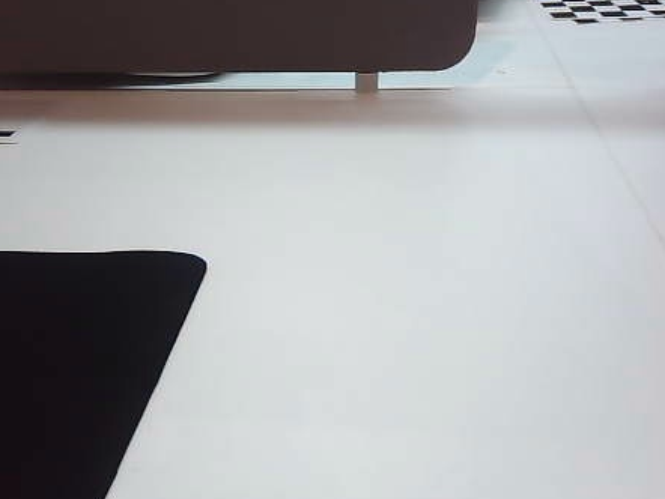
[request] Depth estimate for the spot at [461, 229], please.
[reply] About 45.6 cm.
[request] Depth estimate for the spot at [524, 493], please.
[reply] About 26.9 cm.
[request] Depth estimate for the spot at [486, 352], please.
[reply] About 34.5 cm.
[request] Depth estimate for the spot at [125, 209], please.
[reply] About 48.9 cm.
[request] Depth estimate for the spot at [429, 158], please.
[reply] About 55.9 cm.
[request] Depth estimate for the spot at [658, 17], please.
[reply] About 93.6 cm.
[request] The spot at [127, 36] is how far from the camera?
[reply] About 69.3 cm.
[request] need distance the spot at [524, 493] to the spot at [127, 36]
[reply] About 59.6 cm.
